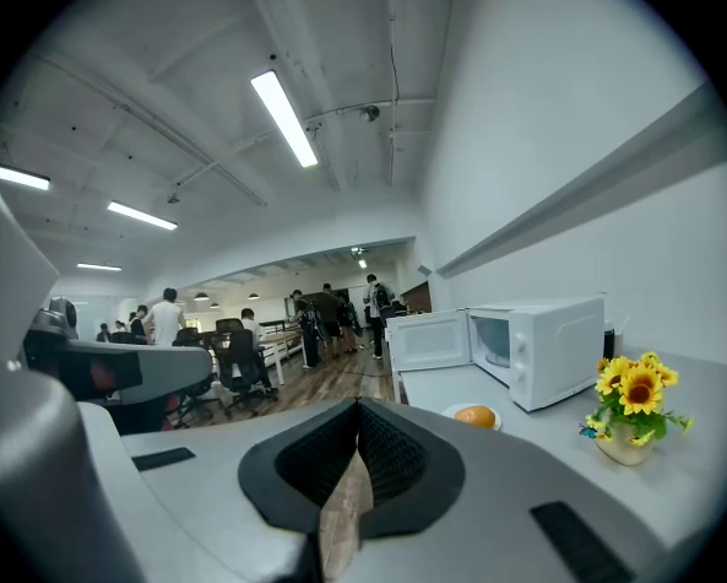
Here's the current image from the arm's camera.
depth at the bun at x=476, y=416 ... 0.31m.
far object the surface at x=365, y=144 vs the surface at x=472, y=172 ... The surface at x=365, y=144.
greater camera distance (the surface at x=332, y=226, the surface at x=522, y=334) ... The surface at x=332, y=226.
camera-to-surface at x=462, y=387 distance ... 0.55m.
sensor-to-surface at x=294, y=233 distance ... 3.25m.
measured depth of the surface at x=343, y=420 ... 0.09m.
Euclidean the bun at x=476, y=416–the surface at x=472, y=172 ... 1.77m.
